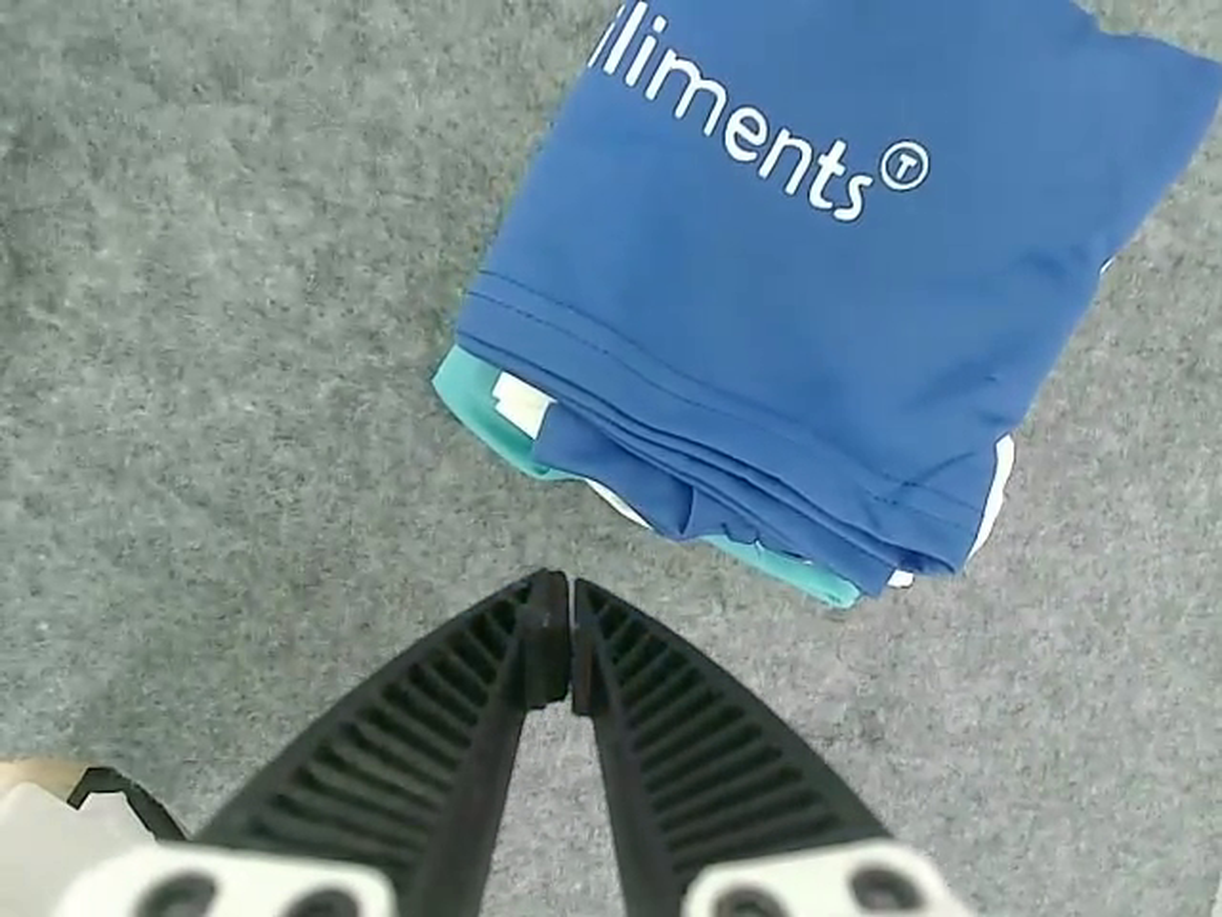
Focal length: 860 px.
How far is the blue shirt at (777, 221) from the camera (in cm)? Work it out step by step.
True size ≈ 14.6 cm
Edges: (560, 112), (1055, 360)
Apparent size = √((1055 − 560)² + (360 − 112)²) = 554 px
Depth = focal length × true size / apparent size = 860 × 14.6 / 554 = 22.7 cm
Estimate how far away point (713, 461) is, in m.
0.220
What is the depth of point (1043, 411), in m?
0.326
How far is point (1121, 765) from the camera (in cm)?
37.0
